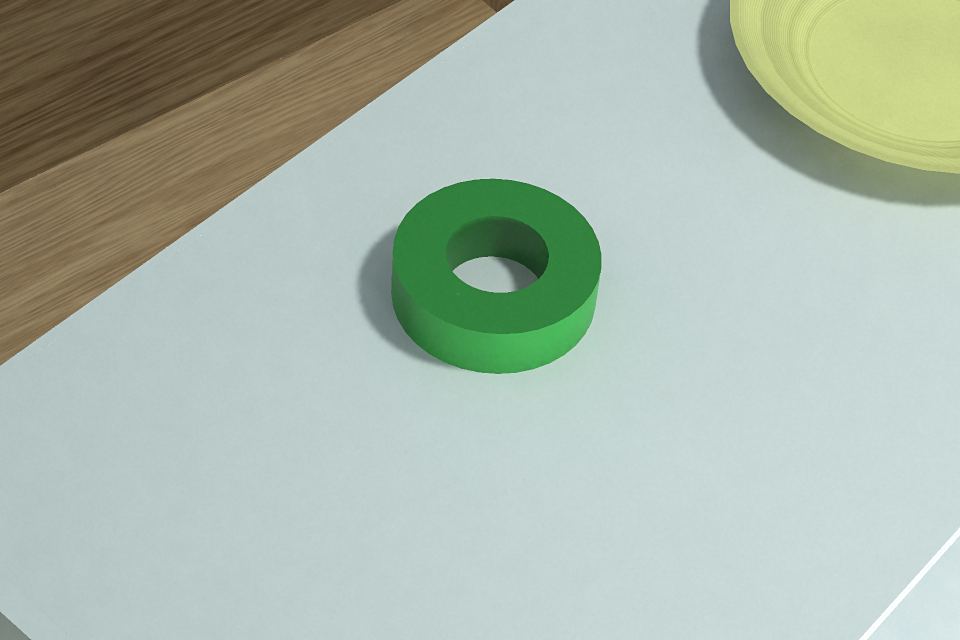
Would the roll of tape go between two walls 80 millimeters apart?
Yep.
